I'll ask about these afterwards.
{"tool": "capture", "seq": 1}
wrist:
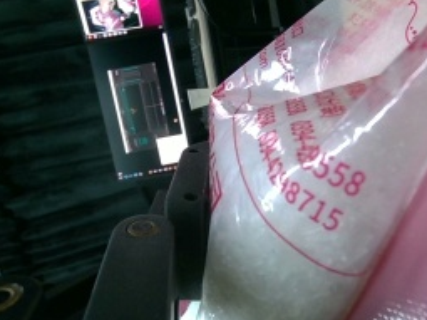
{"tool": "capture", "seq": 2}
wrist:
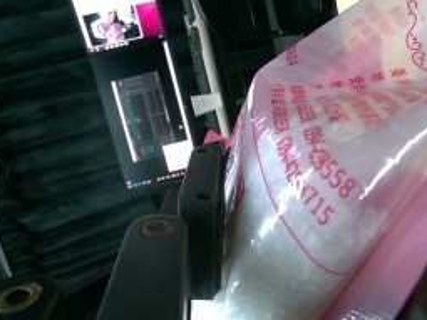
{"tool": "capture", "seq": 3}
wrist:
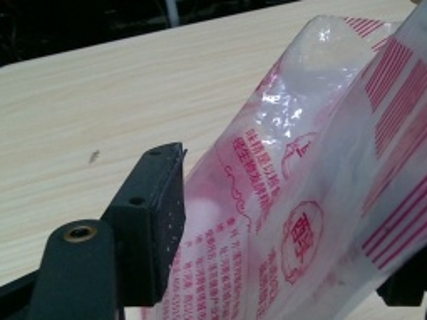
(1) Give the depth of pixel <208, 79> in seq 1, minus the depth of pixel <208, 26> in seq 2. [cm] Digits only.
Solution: 24.1
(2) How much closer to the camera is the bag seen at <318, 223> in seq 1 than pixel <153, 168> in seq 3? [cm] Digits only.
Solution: 3.1
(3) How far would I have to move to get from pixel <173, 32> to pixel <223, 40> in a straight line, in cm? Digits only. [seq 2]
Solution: 63.8
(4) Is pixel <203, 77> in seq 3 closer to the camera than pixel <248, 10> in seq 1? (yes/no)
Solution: Yes
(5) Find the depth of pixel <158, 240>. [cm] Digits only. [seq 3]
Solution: 8.0
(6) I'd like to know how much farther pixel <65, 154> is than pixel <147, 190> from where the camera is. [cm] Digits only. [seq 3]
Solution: 22.6
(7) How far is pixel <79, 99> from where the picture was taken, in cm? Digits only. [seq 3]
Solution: 37.2
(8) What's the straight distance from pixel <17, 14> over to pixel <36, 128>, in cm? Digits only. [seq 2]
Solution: 69.3
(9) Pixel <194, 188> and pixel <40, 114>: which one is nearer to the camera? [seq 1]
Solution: pixel <194, 188>
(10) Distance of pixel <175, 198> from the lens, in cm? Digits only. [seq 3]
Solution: 9.5
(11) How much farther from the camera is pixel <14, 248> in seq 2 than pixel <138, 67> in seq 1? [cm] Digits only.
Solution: 52.0
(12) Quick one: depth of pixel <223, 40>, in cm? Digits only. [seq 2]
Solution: 136.6
